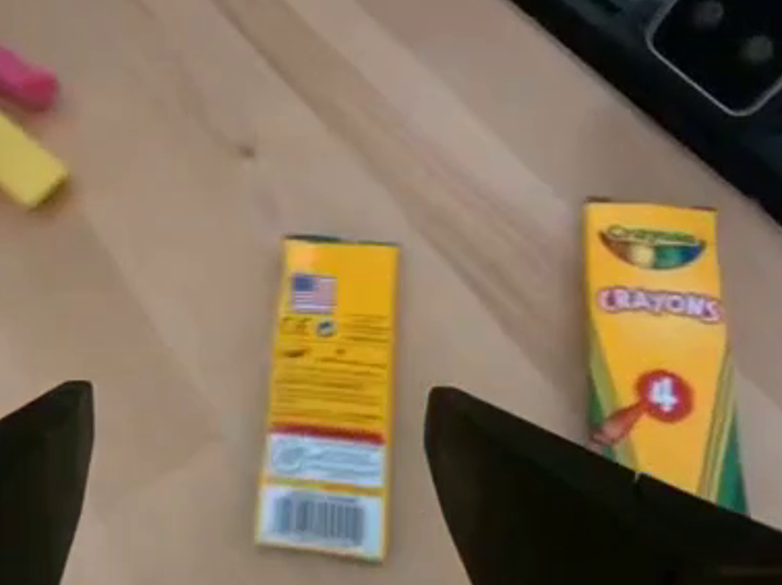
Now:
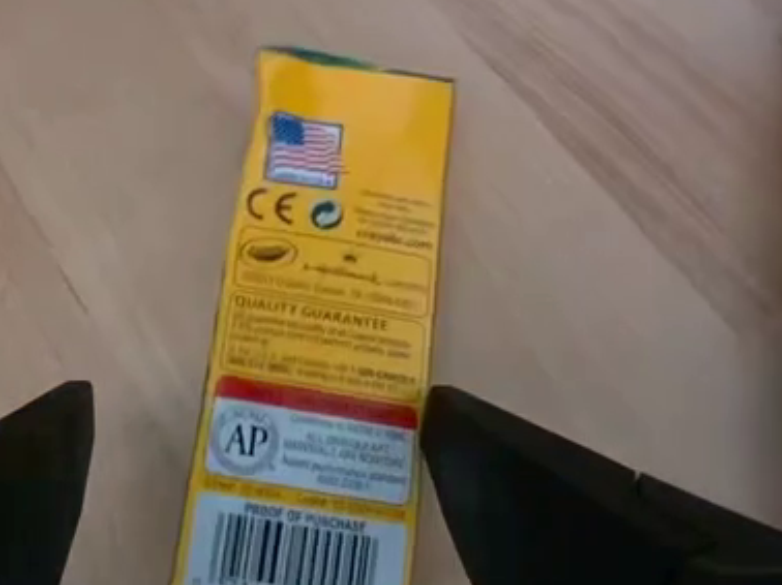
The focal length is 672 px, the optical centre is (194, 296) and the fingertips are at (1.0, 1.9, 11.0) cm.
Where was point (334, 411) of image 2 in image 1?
[336, 437]
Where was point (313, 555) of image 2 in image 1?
[330, 517]
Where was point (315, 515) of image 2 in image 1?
[330, 496]
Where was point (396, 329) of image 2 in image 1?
[369, 389]
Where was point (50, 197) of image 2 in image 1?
[157, 304]
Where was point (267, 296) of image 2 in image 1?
[295, 377]
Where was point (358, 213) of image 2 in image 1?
[345, 327]
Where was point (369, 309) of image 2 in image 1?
[353, 379]
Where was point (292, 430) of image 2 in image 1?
[314, 449]
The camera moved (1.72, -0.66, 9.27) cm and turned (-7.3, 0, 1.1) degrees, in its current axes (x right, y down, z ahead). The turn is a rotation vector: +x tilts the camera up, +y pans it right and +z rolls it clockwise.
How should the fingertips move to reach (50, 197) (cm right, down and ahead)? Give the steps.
Match in image 1: (157, 304)
Lens distortion: small
Corrected for the turn = (157, 304) rotated by (7.3, 0, -1.1) degrees = (156, 219)
Parallax in x = 156 - 50 = 106 px
Pixels from centre = 156 - 194 = -38 px
Depth = (focal length · move right - pixels from centre · move ahead) / parallax = (672 · 1.72 - (-38) · 9.27) / 106 = (1155.84 - (-352.26)) / 106 = 1508.1 / 106 = 14.2 cm
Right of the camera = (x - centre x) · depth / focal length = (50 - 194) · 14.2 / 672 = -3.0 cm
Down from the camera = (y - centre y) · depth / focal length = (197 - 296) · 14.2 / 672 = -2.1 cm
From the fingertips = (right, down, depth) - fingertips = (-3.0, -2.1, 14.2) - (1.0, 1.9, 11.0) = (-4.0, -4.0, 3.2) cm
Between the fingers? no
